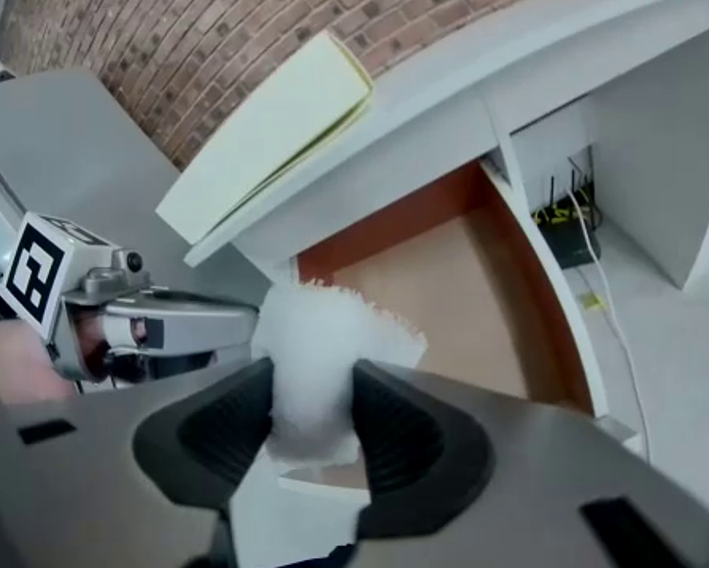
Query: Could you estimate how far the spot at (134,288) is from the camera? Answer in a sentence.
Result: From the viewpoint of this photo, the spot at (134,288) is 13.9 centimeters away.
Query: Find the distance between the spot at (415,37) and the camera. Answer in a sentence.
Result: From the lens, the spot at (415,37) is about 43.6 centimeters away.
Query: how far away is the spot at (485,199) from the camera in this shot
Answer in a sentence.
Result: From the lens, the spot at (485,199) is about 30.5 centimeters away.
Query: How far does the camera sit from the spot at (174,282)? Answer in a sentence.
Result: Seen from the camera, the spot at (174,282) lies at a depth of 55.5 centimeters.
Query: What's the camera's distance to the spot at (450,253)? Answer in a sentence.
Result: The spot at (450,253) appears at a camera distance of 33.9 centimeters.
Query: Which one is closer up, the spot at (180,62) or the spot at (504,256)? Answer in a sentence.
Result: Weighing the spot at (180,62) against the spot at (504,256) for camera distance, the nearer is the spot at (504,256).
